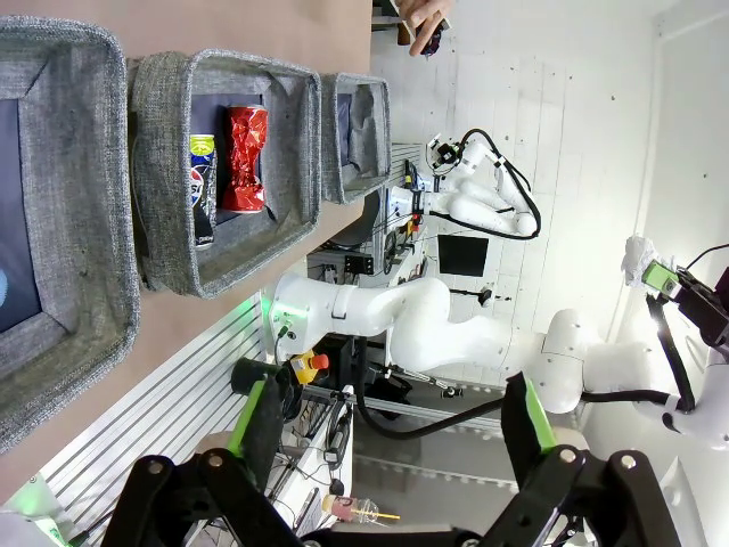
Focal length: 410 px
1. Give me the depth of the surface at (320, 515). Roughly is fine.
It's 115 centimeters away.
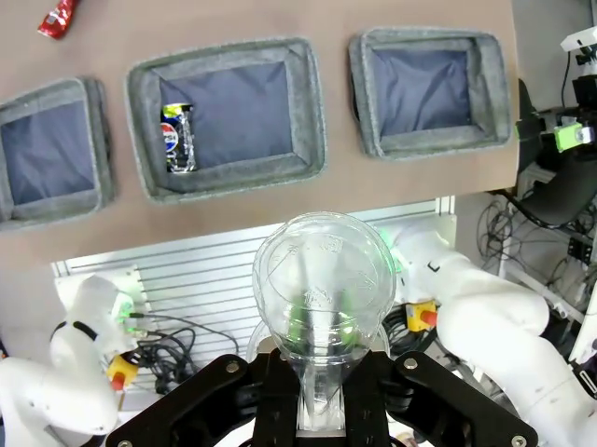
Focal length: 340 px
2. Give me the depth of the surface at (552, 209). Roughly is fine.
It's 100 centimeters away.
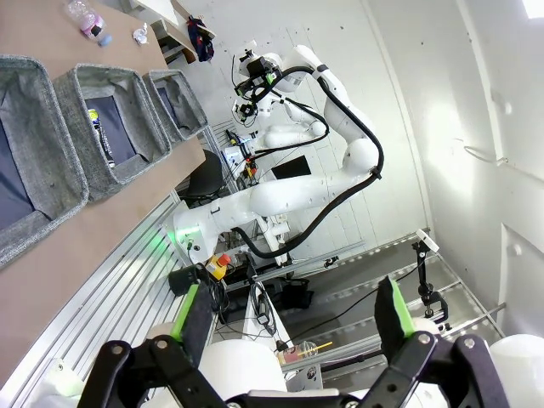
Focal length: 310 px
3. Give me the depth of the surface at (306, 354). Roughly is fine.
It's 122 centimeters away.
